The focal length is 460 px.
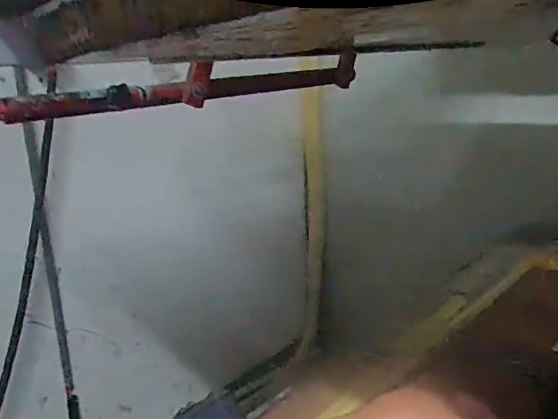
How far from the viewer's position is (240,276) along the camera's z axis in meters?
1.71

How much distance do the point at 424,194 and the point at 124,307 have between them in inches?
42.36

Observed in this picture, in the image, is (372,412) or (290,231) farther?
(290,231)

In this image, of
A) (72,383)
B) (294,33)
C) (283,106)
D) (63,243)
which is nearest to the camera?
(294,33)

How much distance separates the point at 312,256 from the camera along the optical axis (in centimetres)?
189.8

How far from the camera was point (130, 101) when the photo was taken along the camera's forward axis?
0.52m

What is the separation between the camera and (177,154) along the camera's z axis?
138.7 centimetres

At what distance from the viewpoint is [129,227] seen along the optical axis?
130.7cm

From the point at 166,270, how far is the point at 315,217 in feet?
2.18

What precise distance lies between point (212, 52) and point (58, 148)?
62.6cm

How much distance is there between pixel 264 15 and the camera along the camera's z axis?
2.129 feet

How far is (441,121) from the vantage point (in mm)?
1537

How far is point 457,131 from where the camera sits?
1.52 m

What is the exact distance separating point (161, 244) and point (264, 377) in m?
0.76

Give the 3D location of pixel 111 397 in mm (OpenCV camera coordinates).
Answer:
(-503, 562, 1368)

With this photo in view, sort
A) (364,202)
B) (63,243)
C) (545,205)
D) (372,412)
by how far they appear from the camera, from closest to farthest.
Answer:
(372,412) → (63,243) → (545,205) → (364,202)

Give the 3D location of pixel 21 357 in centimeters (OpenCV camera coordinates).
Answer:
(-62.3, 35.7, 109.5)

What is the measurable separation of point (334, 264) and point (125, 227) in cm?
90.8

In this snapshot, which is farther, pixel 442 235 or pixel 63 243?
pixel 442 235

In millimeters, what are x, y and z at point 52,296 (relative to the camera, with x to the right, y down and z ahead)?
(-562, 215, 1126)

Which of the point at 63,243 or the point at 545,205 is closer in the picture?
the point at 63,243

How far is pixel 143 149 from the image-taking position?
4.201 ft

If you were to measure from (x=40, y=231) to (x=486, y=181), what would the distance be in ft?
4.30
